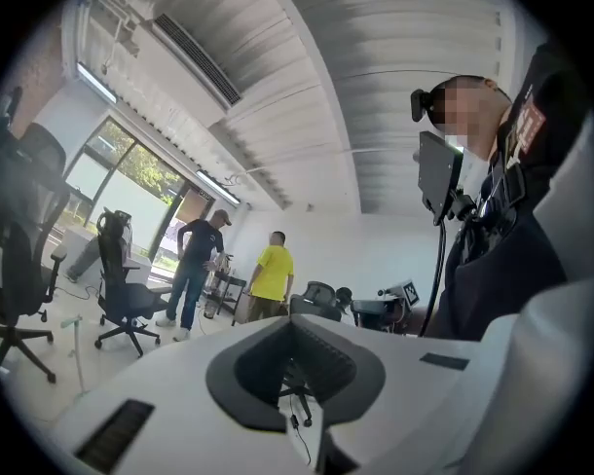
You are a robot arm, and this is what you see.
> If I'm looking through this camera, how far away is the spot at pixel 176,330, in m? Digits only.
1.88
> How far is the spot at pixel 362,190 from me, looking through this camera, in m? Digits only.
3.33
> the depth at the spot at pixel 242,185, in m? Digits only.
4.63
> the camera and the spot at pixel 311,264 less than 2 m apart?
No.
